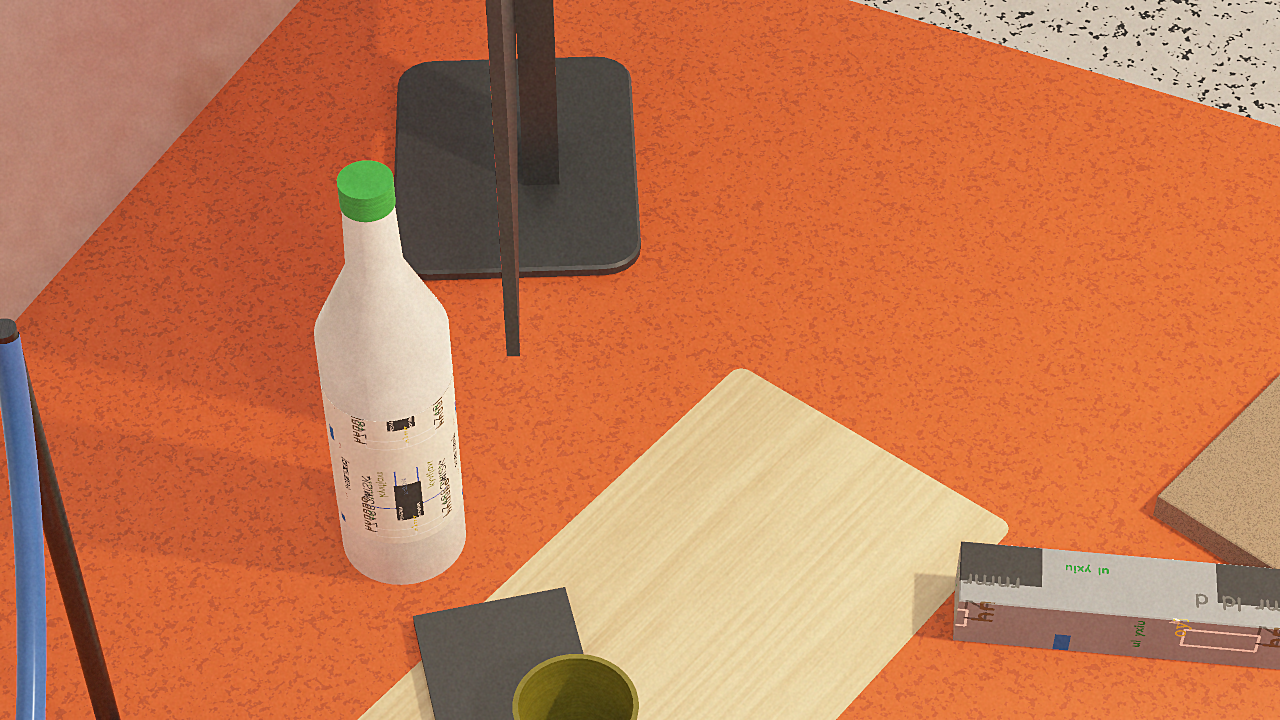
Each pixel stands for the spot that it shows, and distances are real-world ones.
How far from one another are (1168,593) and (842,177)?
0.434 m

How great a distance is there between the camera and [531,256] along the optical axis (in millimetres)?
1711

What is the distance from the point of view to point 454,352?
5.462 feet

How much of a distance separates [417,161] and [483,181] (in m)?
0.052

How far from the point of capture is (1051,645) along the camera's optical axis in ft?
4.911

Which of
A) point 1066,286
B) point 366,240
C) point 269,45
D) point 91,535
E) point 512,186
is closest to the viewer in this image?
point 366,240

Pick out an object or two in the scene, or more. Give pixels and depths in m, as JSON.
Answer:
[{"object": "monitor", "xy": [554, 159], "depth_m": 1.742}]

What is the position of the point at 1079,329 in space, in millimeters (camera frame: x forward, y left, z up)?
(1678, -292, 20)

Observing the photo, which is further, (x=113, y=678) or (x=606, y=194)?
(x=606, y=194)

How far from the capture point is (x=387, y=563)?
1.520 meters

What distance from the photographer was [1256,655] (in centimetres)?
148.2

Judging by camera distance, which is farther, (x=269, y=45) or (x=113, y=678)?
(x=269, y=45)

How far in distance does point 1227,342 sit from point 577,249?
438 mm

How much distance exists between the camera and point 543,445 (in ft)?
5.281

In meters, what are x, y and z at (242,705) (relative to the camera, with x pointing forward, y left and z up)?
(1.474, 0.232, -0.202)

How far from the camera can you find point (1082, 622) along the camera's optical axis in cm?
147.7

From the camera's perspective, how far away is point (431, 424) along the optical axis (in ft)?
4.731

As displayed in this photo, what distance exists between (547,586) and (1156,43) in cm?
155.8
